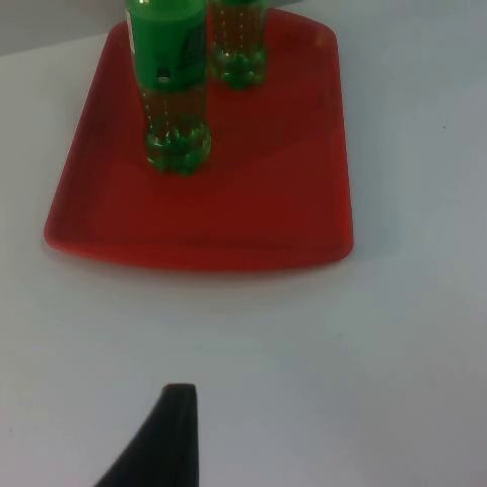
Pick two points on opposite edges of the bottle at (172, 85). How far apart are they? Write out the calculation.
Real size ≈ 5.4 cm
Opposite edges: (139, 87), (205, 85)
Apparent size = √((205 - 139)² + (87 - 85)²) = 66 px
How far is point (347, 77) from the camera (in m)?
0.67
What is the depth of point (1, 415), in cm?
42.5
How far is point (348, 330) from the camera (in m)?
0.47
